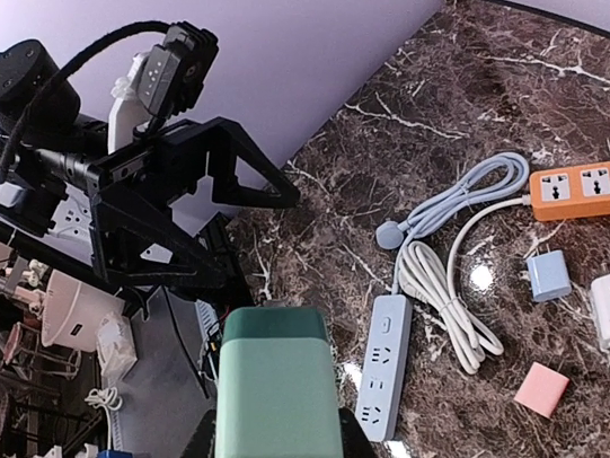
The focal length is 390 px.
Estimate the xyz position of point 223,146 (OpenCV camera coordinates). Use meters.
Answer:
(-0.058, -0.060, 0.272)

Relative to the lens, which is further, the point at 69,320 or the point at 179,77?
the point at 69,320

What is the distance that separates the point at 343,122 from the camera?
0.71m

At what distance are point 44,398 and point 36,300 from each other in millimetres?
2339

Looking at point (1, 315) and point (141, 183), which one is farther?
point (1, 315)

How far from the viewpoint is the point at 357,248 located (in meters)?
0.56

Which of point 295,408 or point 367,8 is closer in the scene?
point 295,408

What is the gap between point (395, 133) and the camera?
612mm

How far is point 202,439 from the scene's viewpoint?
0.07 m

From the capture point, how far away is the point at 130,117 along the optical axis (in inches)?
8.35

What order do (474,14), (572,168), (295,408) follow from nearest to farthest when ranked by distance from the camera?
(295,408) → (572,168) → (474,14)

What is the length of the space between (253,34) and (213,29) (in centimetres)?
7.3

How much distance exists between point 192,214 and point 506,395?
702 mm

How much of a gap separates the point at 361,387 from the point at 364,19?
0.66m

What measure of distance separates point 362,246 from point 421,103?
0.27 metres

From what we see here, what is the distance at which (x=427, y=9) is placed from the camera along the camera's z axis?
720 millimetres

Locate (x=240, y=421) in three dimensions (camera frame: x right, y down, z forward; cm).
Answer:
(-1.2, 3.8, 6.9)

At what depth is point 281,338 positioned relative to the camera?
88 millimetres

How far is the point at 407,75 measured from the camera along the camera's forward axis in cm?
65.8

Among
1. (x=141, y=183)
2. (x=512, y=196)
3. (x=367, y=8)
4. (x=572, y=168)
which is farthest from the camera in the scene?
(x=367, y=8)

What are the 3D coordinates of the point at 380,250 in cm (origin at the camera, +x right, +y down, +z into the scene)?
(10.5, 3.0, 52.9)

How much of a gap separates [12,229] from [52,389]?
305.5 cm

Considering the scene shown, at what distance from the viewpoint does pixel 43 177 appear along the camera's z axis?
0.902 feet
